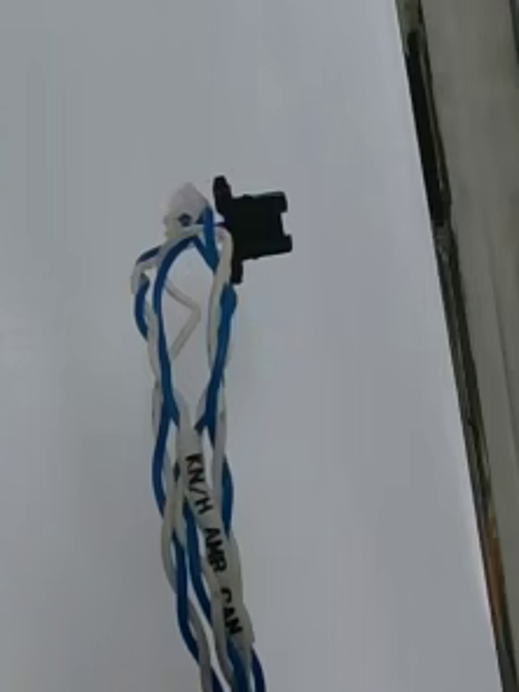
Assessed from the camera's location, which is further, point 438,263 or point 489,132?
point 438,263

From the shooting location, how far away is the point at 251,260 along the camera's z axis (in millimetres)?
182

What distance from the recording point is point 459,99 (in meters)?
0.17

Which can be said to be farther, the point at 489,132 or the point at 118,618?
the point at 118,618

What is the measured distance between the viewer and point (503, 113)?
156 millimetres

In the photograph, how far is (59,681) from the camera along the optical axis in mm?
195

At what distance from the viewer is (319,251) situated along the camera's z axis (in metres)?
0.18

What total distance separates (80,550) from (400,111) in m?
0.11

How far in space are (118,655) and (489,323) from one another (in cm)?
10.4

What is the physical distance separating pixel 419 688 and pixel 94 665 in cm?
7.0

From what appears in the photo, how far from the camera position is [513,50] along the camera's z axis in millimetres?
150

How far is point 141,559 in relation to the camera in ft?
0.63

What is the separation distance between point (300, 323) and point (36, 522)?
0.224 feet

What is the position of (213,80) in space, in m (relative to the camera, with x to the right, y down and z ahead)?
(-0.009, -0.050, 0.177)

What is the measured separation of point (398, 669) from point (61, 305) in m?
0.10

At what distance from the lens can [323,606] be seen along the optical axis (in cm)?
19.3

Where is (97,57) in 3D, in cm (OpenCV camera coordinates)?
(-3.1, -5.4, 17.6)

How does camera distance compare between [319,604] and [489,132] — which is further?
[319,604]

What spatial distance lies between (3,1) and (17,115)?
21mm

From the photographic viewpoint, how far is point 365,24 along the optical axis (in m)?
0.18

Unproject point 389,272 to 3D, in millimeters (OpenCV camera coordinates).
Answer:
(26, -14, 183)
